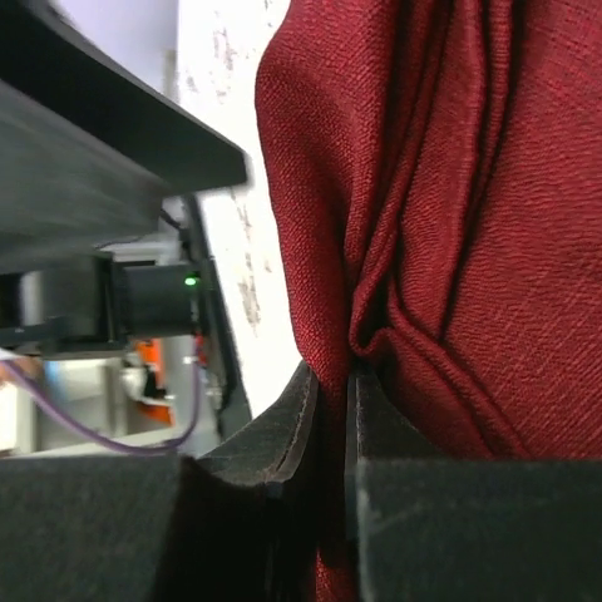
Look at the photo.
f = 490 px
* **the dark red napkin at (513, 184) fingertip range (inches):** 3.1
